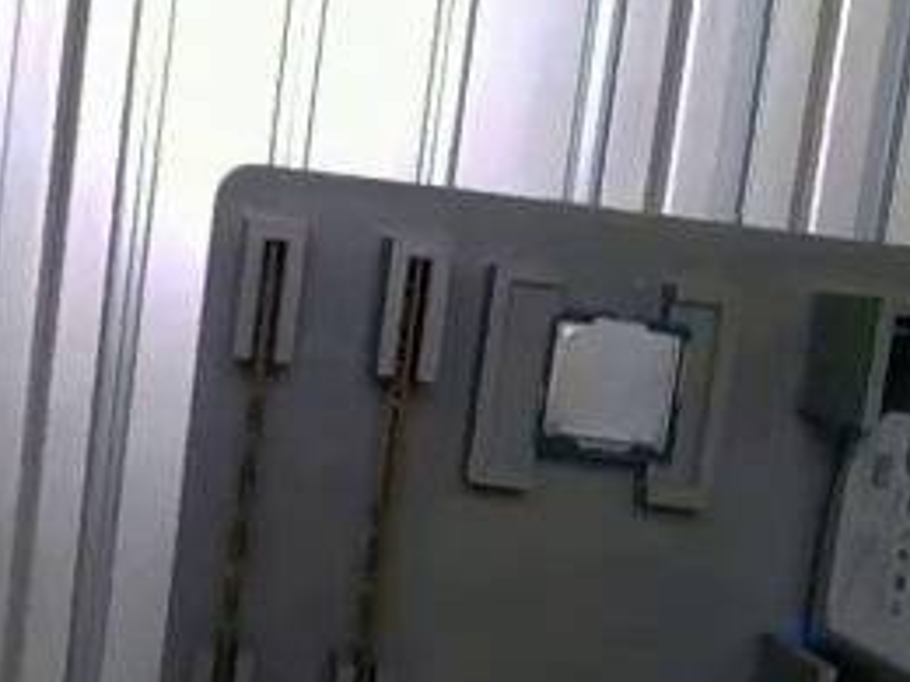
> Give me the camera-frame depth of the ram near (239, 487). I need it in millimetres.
362 mm
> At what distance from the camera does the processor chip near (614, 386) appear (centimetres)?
35.2 cm
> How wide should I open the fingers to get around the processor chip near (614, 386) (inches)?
1.3 in
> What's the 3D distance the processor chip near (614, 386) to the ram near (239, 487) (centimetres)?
9.9 cm
